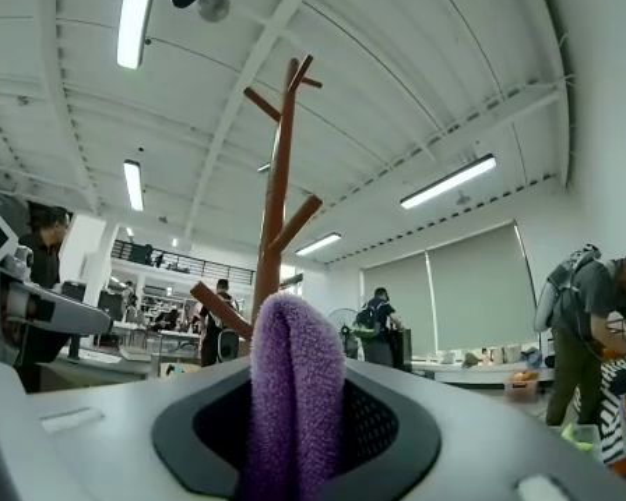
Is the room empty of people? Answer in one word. No
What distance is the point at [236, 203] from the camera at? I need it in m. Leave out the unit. 3.1
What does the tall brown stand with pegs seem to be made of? Probably wood
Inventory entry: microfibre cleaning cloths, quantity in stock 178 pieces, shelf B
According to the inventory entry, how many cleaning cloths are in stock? There are 178 pieces in stock.
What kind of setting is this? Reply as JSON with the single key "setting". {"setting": "large indoor workspace"}
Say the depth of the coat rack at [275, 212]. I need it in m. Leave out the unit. 0.3
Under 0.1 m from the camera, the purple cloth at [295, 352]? Yes.
